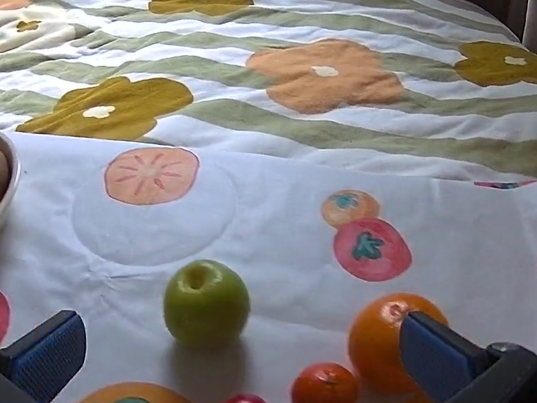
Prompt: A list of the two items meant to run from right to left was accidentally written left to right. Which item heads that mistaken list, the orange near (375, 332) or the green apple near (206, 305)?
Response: The green apple

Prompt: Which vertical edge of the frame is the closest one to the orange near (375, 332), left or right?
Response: Right

